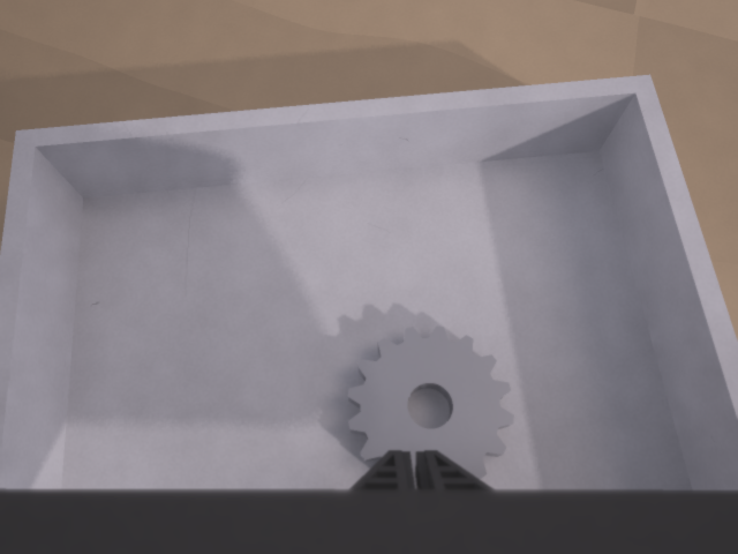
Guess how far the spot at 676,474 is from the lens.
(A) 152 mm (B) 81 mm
(A)
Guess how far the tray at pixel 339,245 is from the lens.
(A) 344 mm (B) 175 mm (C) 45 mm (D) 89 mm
(B)
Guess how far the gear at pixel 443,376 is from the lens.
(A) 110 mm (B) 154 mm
(B)
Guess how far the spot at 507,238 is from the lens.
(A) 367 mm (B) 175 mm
(B)
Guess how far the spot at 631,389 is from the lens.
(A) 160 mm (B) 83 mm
(A)
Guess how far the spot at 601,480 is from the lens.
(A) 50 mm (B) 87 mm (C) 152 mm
(C)
